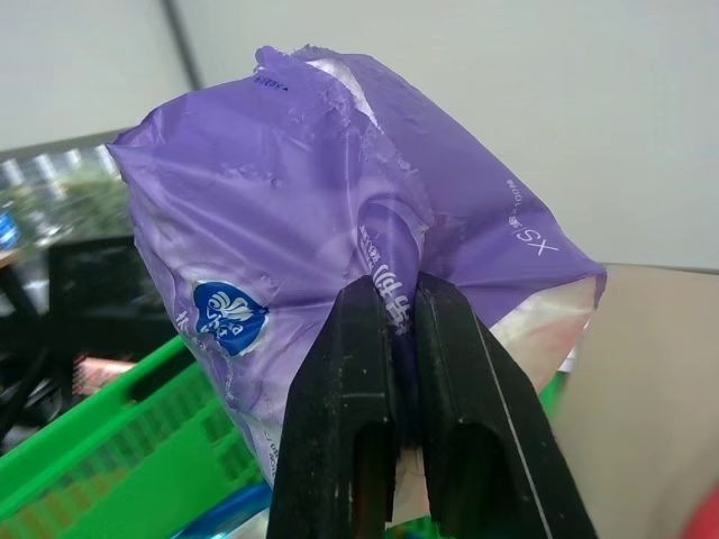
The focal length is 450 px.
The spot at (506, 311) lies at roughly 4.4 inches from the camera.
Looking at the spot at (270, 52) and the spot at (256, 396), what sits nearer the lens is the spot at (256, 396).
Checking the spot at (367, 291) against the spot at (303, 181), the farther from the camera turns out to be the spot at (303, 181).
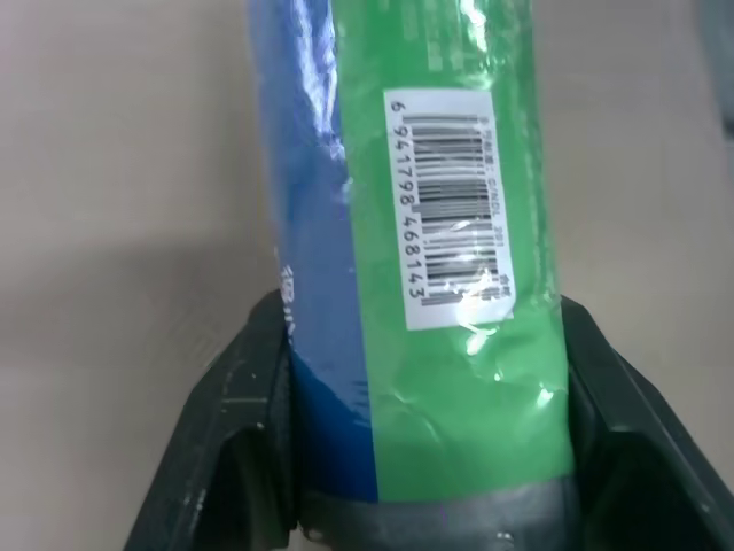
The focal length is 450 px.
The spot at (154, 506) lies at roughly 2.1 inches from the camera.
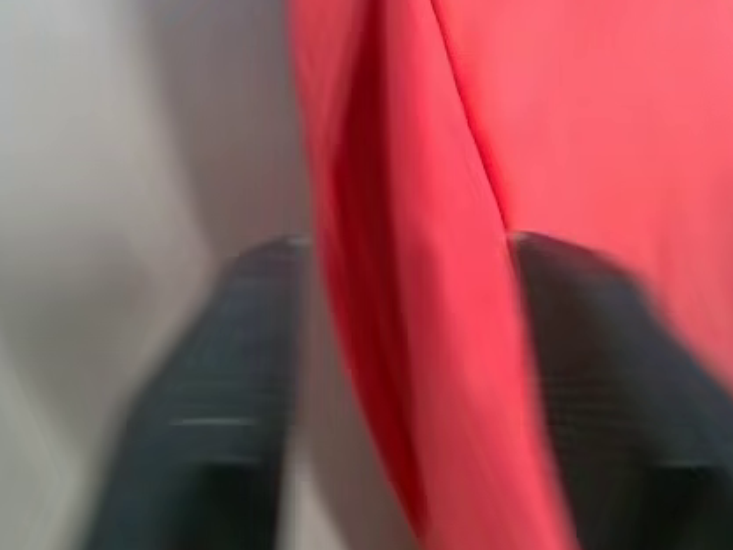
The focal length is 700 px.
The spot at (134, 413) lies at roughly 2.6 inches from the camera.
